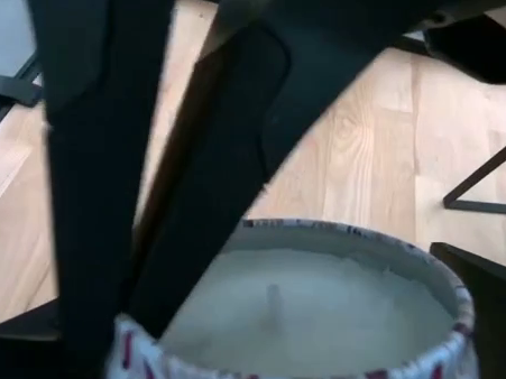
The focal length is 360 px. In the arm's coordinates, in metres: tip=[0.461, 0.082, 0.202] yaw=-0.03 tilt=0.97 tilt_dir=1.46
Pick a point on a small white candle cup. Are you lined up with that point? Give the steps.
Small white candle cup: pixel (404, 259)
Spot straight below the gripper: (302, 256)
Gap right in the picture ≈ 0.016 m
Gap up in the picture ≈ -0.013 m
Picture right, in the arm's axes = (cos(yaw), sin(yaw)) = (cos(-0.03), sin(-0.03)) = (1.000, -0.030)
Picture up, in the arm's axes = (-sin(yaw), cos(yaw)) = (0.030, 1.000)
Move = gap right * picture right + gap up * picture up = 0.016 * (1.000, -0.030) + (-0.013) * (0.030, 1.000) = (0.016, -0.013) m
Goal = tip + move = (0.461, 0.082) + (0.016, -0.013) = (0.477, 0.069) m
Length of the move = sqrt(0.016^2 + (-0.013)^2) = 0.021 m
Lined up (within 0.02 m)? 0.021 >= 0.02, so no
